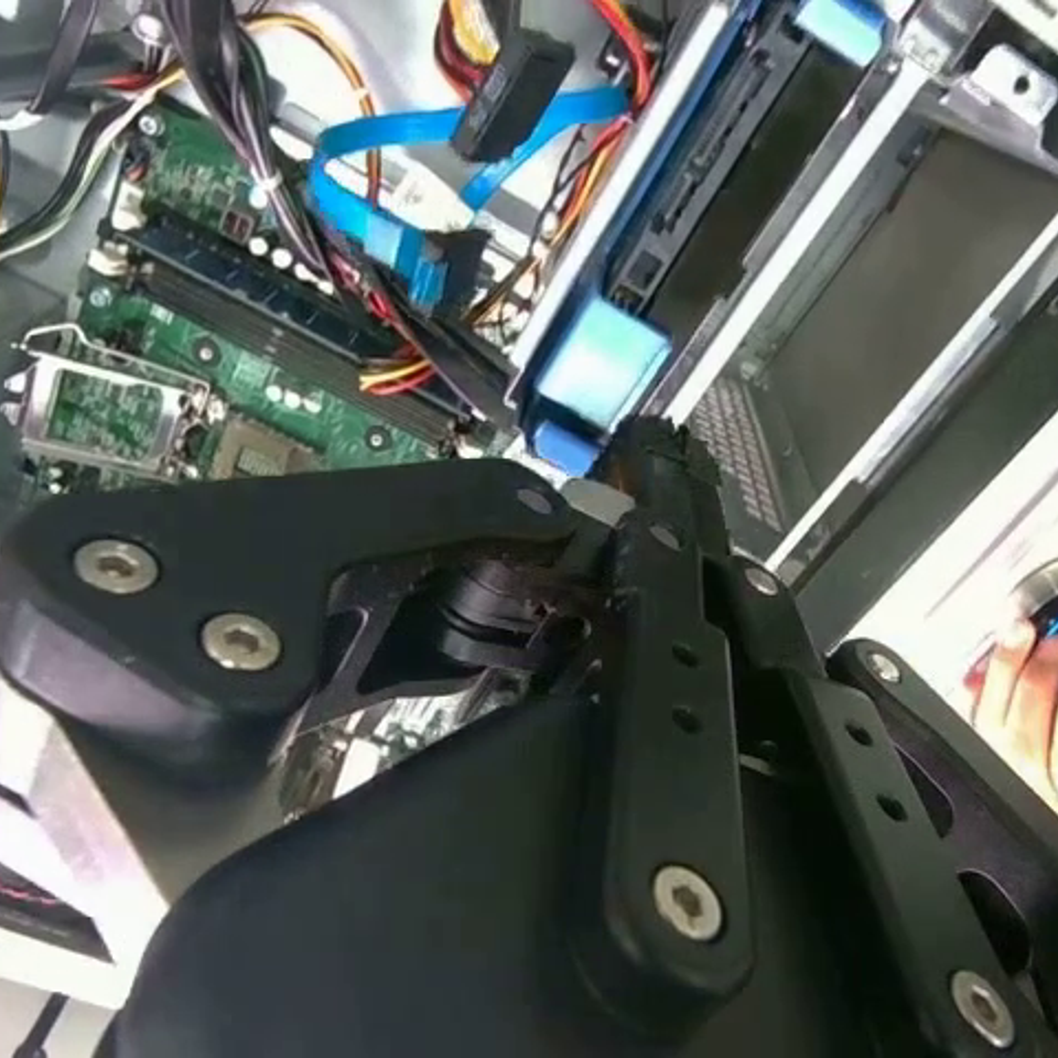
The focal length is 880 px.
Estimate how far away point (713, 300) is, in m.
0.198
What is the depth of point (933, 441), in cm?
19.1
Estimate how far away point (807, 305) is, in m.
0.345
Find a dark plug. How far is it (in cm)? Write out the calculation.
Position in the image: (514, 89)
Opposite edges: (481, 84), (541, 113)
Size in the image = √((541 − 481)² + (113 − 84)²) = 67 px
Real size ≈ 1.2 cm
Distance from the camera = focal length × real size ÷ size in the image = 880 × 1.2 ÷ 67 = 15.8 cm
